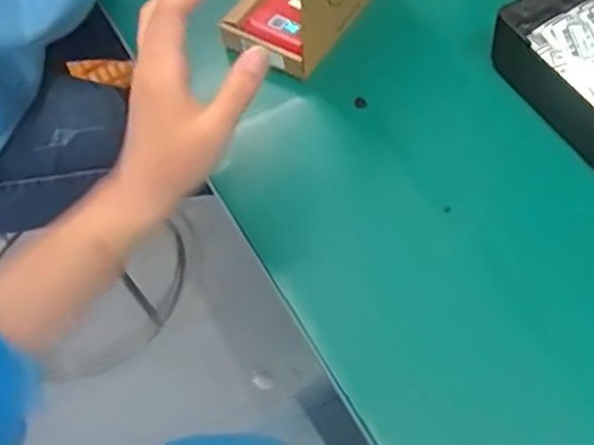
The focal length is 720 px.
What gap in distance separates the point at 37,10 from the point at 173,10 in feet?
0.565

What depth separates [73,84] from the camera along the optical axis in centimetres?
85.0

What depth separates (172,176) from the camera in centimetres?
43.8

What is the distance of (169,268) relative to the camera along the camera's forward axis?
1312mm

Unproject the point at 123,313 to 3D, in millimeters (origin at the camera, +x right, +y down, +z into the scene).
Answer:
(-286, 149, 1307)

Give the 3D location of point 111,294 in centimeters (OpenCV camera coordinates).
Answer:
(-30.6, 11.6, 130.4)

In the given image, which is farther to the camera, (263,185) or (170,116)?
(263,185)

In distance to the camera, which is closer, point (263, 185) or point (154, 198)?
point (154, 198)

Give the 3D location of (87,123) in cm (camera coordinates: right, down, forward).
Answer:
(-22.9, -11.5, 84.0)

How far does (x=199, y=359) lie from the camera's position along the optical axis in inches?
51.46

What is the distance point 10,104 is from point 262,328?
64.7 cm

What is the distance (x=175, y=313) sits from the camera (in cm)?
131.4

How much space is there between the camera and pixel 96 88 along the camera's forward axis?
869 mm

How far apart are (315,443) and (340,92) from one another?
0.984 ft

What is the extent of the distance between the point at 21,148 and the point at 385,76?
1.404ft

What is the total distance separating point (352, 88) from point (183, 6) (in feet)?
0.581

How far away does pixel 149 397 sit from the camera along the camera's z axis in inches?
50.75

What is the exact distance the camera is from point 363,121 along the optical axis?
0.550m

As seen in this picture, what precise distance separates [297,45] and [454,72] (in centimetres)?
12.4

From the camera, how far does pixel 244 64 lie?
415mm
